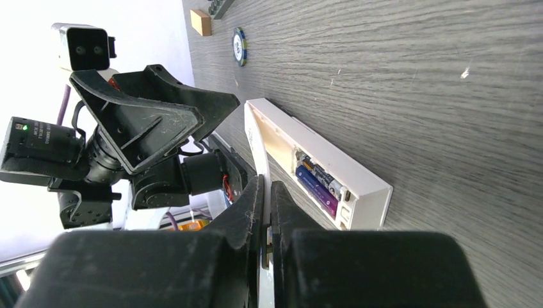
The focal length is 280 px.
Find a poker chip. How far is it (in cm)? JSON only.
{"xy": [238, 40], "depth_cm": 29.0}
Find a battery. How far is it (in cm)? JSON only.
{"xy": [328, 201], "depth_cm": 14.5}
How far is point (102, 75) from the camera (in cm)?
28.4
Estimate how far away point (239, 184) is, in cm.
38.3
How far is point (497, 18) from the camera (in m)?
0.083
